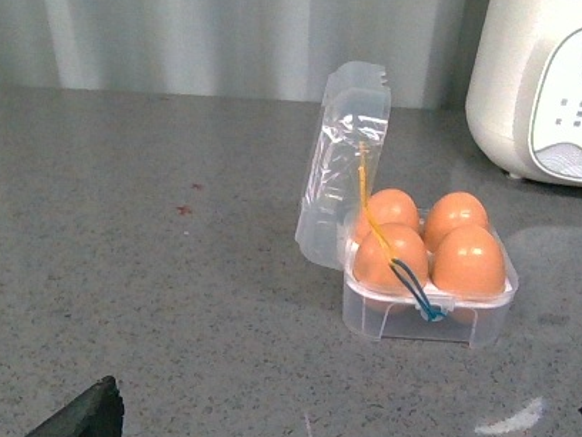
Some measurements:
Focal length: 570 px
**Question:** Distance from the jaw tips to the egg at (470, 269) along the approach axis? Report lengths in cm. Roughly is fine.
**Answer:** ~19 cm

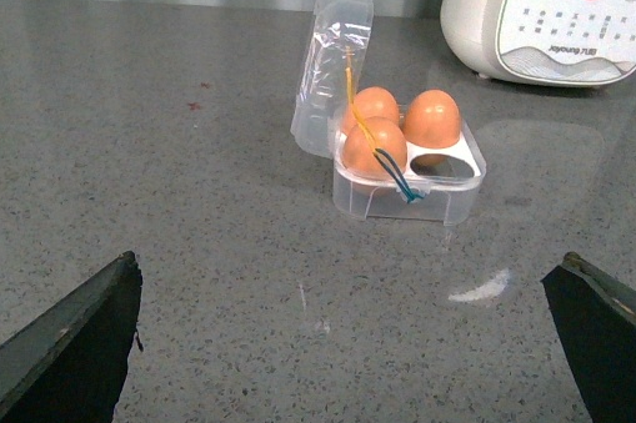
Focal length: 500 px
**Question:** Distance from the jaw tips to the egg at (359, 159) along the approach axis? Report lengths in cm. Roughly is fine.
**Answer:** ~20 cm

